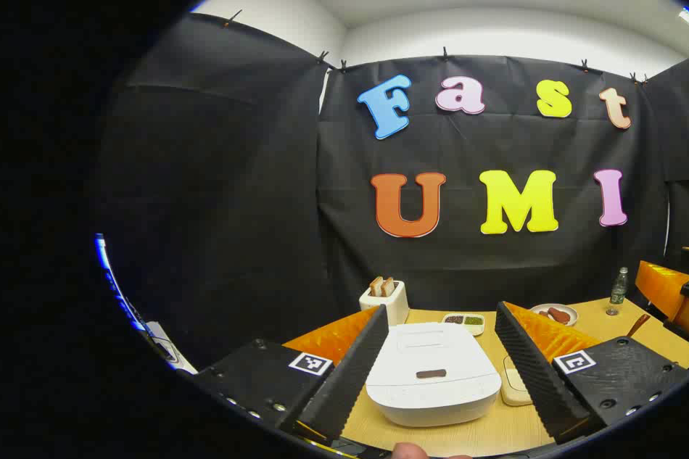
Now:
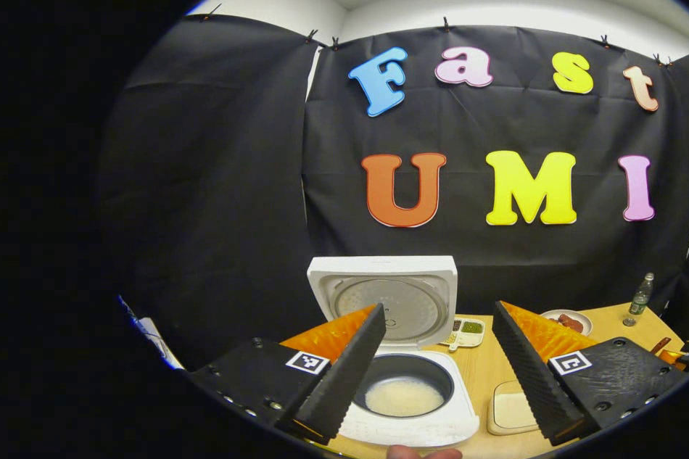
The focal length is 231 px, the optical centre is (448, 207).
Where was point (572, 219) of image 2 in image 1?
[555, 227]
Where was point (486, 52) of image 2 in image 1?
[479, 82]
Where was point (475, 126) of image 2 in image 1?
[470, 149]
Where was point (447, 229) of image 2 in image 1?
[447, 238]
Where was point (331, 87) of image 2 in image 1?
[341, 109]
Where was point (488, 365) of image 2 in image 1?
[492, 348]
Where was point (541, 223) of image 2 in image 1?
[528, 231]
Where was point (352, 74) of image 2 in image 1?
[360, 98]
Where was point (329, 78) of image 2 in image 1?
[339, 100]
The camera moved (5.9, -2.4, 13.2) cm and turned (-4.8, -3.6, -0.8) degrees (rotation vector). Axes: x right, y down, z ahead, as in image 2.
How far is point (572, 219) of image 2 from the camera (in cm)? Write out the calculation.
Match in image 1: (555, 227)
Lens distortion: too large to triangulate
Depth ~ 76.2 cm
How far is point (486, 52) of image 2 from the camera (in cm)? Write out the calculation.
Match in image 1: (479, 82)
Lens distortion: too large to triangulate
Depth ~ 75.7 cm
